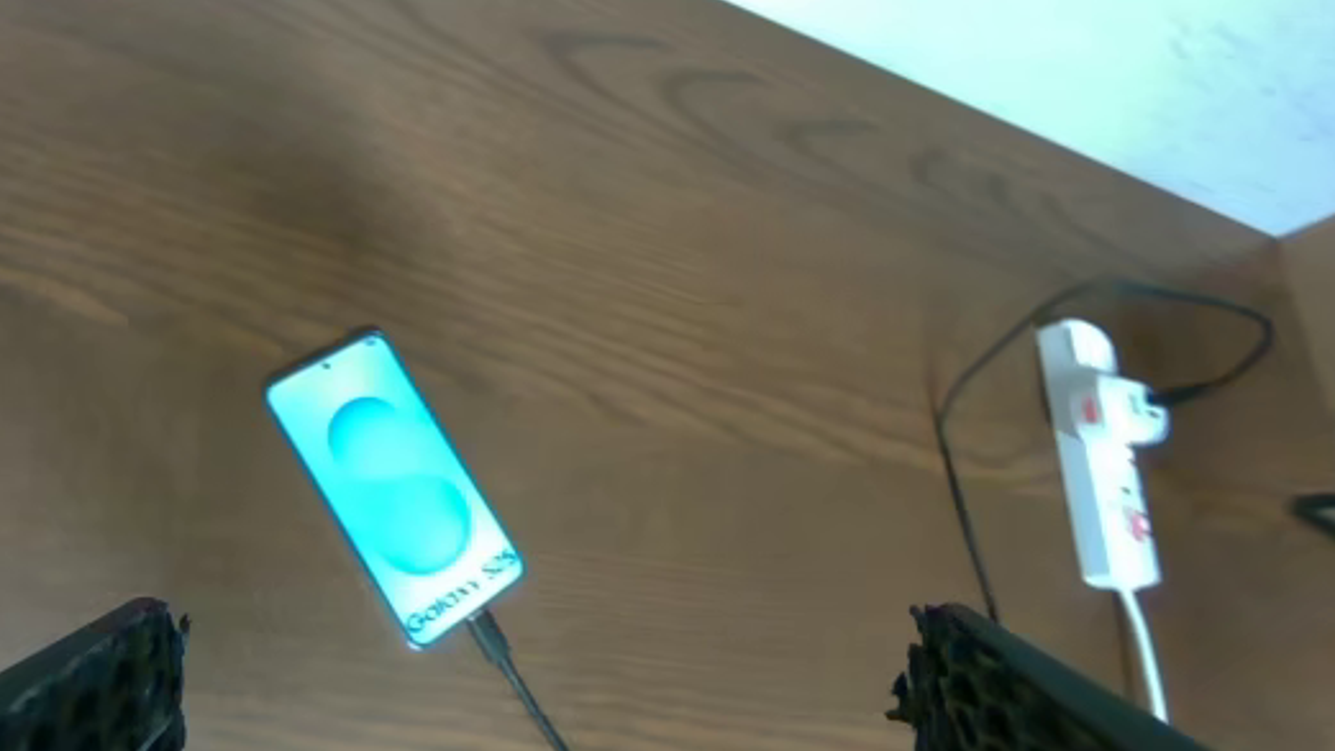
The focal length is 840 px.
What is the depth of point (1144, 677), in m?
0.59
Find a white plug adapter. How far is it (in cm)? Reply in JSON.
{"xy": [1110, 421], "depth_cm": 59.8}
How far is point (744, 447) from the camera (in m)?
0.51
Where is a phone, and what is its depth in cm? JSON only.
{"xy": [403, 498], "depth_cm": 40.7}
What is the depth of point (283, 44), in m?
0.47
